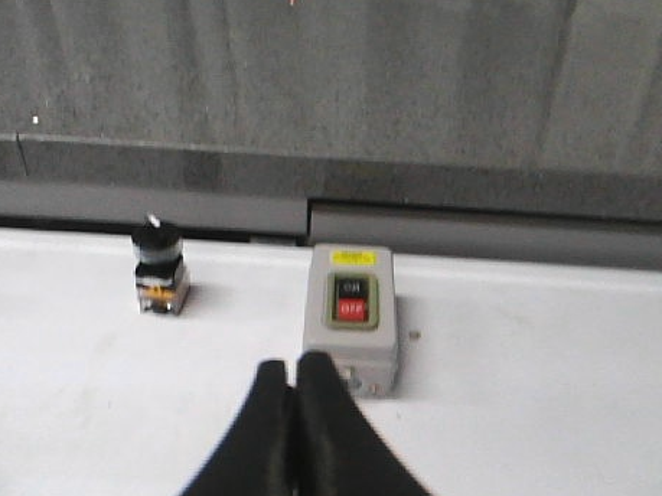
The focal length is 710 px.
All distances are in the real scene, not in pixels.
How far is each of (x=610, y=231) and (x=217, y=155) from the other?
0.30m

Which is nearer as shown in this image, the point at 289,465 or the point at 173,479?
the point at 289,465

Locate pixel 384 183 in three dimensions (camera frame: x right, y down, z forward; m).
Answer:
(0.039, -0.048, 0.526)

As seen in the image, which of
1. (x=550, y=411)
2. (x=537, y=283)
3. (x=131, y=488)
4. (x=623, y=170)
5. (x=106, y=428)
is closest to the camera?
(x=131, y=488)

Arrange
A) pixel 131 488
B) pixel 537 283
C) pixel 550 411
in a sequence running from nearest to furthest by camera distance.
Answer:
pixel 131 488
pixel 550 411
pixel 537 283

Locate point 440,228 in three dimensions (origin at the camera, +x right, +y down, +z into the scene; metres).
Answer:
(0.086, -0.016, 0.568)

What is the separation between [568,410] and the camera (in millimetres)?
465

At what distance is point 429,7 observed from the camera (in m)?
0.79

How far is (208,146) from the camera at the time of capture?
521 millimetres

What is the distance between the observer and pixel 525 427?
45.2cm

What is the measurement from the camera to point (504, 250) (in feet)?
1.89

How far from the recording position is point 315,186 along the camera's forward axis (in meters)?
0.53

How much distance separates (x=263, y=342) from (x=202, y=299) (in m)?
0.06

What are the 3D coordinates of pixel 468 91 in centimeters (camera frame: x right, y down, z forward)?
(11.7, -13.4, 61.4)

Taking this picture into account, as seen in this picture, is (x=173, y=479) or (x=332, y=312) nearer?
(x=173, y=479)

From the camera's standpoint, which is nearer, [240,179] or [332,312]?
[332,312]

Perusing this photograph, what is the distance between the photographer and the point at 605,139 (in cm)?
55.1

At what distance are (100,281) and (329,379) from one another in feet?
1.54

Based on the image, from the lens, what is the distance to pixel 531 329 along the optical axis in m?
0.52

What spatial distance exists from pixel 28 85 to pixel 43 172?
0.336ft

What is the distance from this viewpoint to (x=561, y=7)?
80.0 centimetres

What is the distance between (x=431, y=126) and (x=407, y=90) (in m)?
0.07

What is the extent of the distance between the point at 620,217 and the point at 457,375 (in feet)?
0.57
